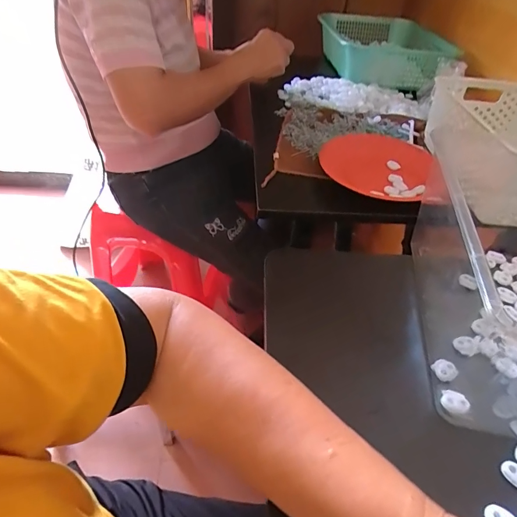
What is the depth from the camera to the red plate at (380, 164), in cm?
62.6
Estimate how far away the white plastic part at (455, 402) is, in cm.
33.3
